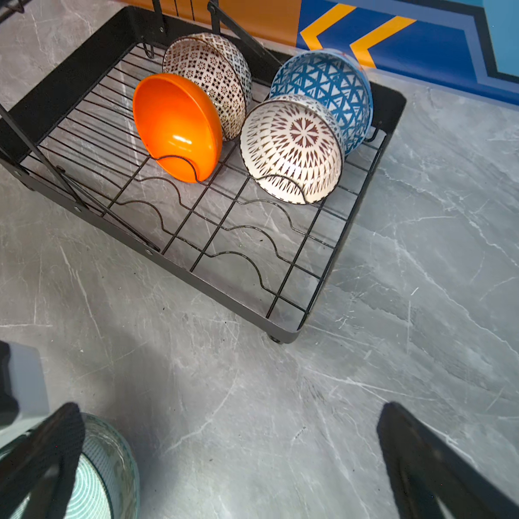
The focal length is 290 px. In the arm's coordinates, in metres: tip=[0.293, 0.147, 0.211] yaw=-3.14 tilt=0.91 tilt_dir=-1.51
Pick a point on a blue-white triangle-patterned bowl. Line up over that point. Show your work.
Blue-white triangle-patterned bowl: pixel (321, 74)
Going straight down, the gripper lands at: (247, 404)
Error right in the image: about 0.096 m
Error up in the image: about 0.322 m
Image right, in the arm's axes = (cos(yaw), sin(yaw)) = (cos(-3.14), sin(-3.14)) = (-1.000, -0.002)
Image up, in the arm's axes = (-sin(yaw), cos(yaw)) = (0.002, -1.000)
Move = error right * image right + error up * image up = 0.096 * (-1.000, -0.002) + 0.322 * (0.002, -1.000) = (-0.095, -0.322) m
Goal = tip + move = (0.293, 0.147) + (-0.095, -0.322) = (0.198, -0.175) m
Length of the move = sqrt((-0.095)^2 + (-0.322)^2) = 0.336 m
Already lined up (within 0.02 m)? 0.336 >= 0.02, so no
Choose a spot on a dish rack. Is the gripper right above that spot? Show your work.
Dish rack: pixel (252, 247)
Going straight down, the gripper lands at: (247, 404)
Error right in the image: about 0.009 m
Error up in the image: about 0.152 m
Image right, in the arm's axes = (cos(yaw), sin(yaw)) = (cos(-3.14), sin(-3.14)) = (-1.000, -0.002)
Image up, in the arm's axes = (-sin(yaw), cos(yaw)) = (0.002, -1.000)
Move = error right * image right + error up * image up = 0.009 * (-1.000, -0.002) + 0.152 * (0.002, -1.000) = (-0.009, -0.152) m
Goal = tip + move = (0.293, 0.147) + (-0.009, -0.152) = (0.284, -0.005) m
Length of the move = sqrt((-0.009)^2 + (-0.152)^2) = 0.152 m
Lined up (within 0.02 m)? 0.152 >= 0.02, so no
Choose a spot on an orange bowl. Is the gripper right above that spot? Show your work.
Orange bowl: pixel (174, 112)
Going straight down, the gripper lands at: (247, 404)
Error right in the image: about -0.077 m
Error up in the image: about 0.284 m
Image right, in the arm's axes = (cos(yaw), sin(yaw)) = (cos(-3.14), sin(-3.14)) = (-1.000, -0.002)
Image up, in the arm's axes = (-sin(yaw), cos(yaw)) = (0.002, -1.000)
Move = error right * image right + error up * image up = -0.077 * (-1.000, -0.002) + 0.284 * (0.002, -1.000) = (0.078, -0.284) m
Goal = tip + move = (0.293, 0.147) + (0.078, -0.284) = (0.371, -0.137) m
Length of the move = sqrt(0.078^2 + (-0.284)^2) = 0.295 m
Lined up (within 0.02 m)? 0.295 >= 0.02, so no
